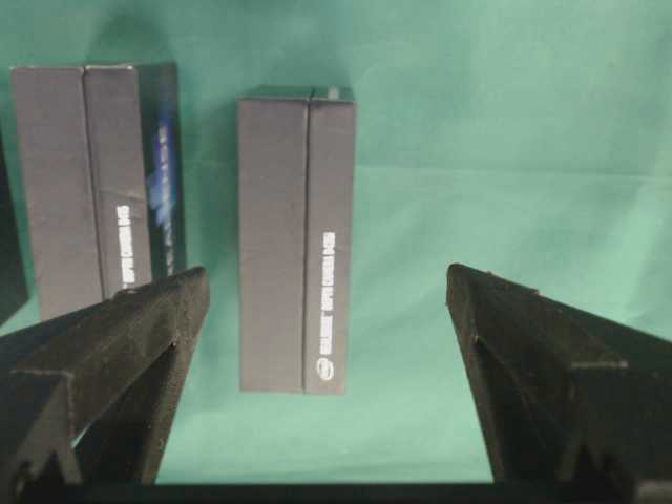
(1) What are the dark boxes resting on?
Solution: A green surface
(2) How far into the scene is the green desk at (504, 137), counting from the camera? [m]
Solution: 0.391 metres.
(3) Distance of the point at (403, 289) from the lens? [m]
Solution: 0.418 metres.
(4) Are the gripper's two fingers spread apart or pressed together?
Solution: The two fingers are spread apart.
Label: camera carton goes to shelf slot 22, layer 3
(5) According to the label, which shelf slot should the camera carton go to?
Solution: The camera carton should go to shelf slot 22.
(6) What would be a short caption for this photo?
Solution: Gripper over dark boxes on green
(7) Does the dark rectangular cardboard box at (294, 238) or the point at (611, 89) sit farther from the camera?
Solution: The point at (611, 89).
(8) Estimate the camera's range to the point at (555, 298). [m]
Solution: 0.421 metres.
